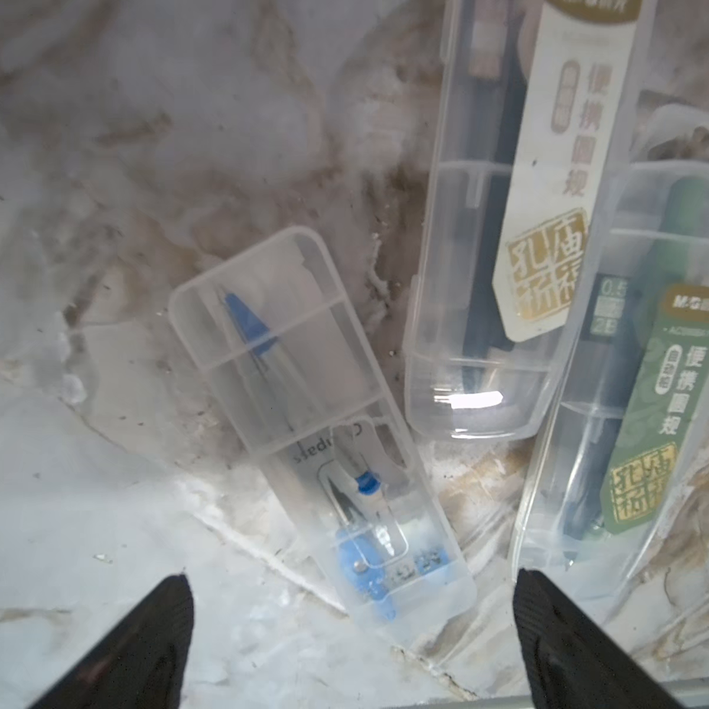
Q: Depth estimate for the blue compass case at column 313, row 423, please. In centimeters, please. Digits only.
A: 13
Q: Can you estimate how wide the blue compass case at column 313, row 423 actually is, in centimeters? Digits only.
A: 5
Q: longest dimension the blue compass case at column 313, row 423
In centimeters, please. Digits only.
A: 15
